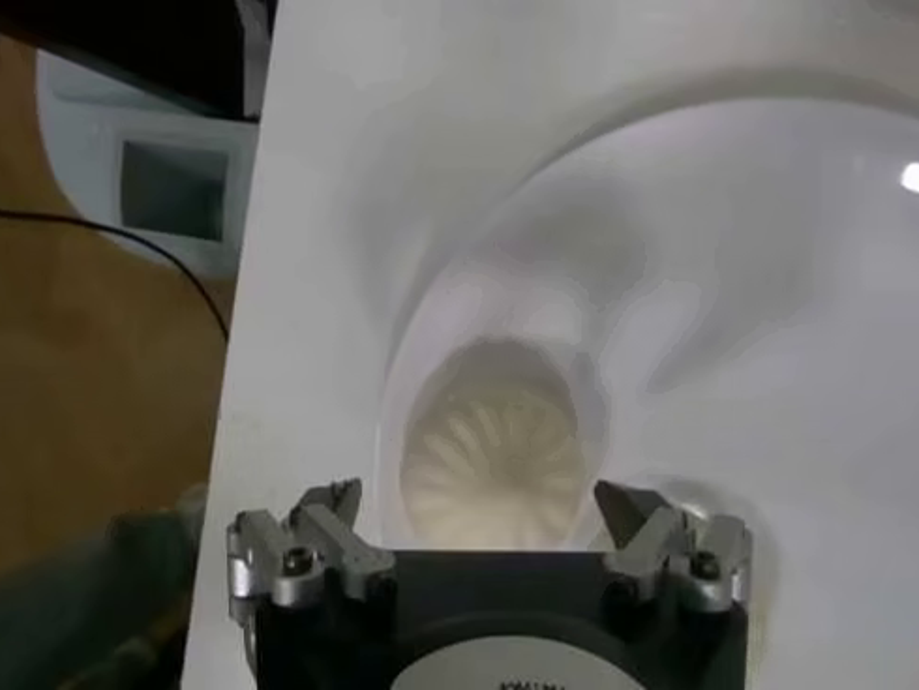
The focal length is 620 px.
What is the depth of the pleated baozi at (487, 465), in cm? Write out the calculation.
Actual size: about 7.2 cm
Edges: (402, 465), (582, 465)
Size in pixels = 582 - 402 = 180 px
Distance from the camera = focal length * actual size / size in pixels = 620 * 7.2 / 180 = 24.8 cm
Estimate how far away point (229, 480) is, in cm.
31.0
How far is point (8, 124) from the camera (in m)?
1.217
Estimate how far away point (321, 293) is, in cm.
30.0
